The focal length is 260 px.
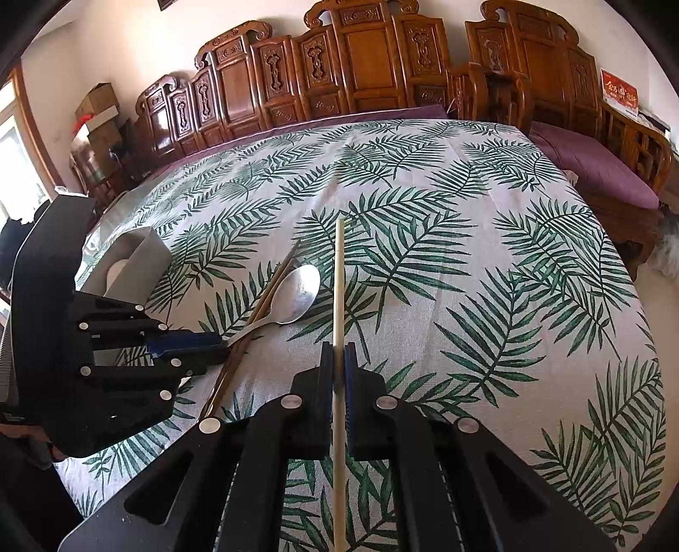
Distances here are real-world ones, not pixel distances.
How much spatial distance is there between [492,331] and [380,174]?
0.804 feet

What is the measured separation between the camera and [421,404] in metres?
0.137

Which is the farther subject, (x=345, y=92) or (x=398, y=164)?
(x=345, y=92)

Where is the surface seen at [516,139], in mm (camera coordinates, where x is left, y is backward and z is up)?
(-341, -352, 282)

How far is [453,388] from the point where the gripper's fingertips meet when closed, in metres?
0.073

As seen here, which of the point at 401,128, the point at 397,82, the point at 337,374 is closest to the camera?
the point at 337,374

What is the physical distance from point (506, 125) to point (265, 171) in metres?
0.516

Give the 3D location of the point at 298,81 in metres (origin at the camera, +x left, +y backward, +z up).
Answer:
(0.184, -0.946, 0.968)

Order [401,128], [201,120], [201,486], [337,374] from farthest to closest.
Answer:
[201,120] → [401,128] → [337,374] → [201,486]

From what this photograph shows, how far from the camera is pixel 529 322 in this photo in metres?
0.149

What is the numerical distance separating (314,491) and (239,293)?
17.6 cm

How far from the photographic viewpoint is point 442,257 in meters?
0.206

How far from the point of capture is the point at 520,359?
136mm

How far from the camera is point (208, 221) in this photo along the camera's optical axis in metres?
0.343

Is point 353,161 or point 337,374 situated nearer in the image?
point 337,374

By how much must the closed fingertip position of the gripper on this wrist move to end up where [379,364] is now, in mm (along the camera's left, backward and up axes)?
(-25, -31, -13)

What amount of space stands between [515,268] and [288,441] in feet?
0.683

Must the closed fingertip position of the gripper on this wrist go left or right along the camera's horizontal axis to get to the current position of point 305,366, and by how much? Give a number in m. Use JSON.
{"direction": "left", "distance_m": 0.023}

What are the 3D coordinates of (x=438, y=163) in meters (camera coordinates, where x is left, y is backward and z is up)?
(-0.138, -0.313, 0.170)

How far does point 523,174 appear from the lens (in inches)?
10.57

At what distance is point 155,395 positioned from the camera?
4.32 inches

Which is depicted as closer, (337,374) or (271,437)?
(271,437)

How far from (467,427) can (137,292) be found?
1.083 ft

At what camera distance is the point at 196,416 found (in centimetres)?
15.6

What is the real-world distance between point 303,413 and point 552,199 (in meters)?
0.346

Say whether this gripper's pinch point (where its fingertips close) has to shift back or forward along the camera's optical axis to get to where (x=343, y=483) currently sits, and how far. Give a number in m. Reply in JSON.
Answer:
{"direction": "back", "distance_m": 0.039}

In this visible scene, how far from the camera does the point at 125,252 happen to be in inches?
11.92
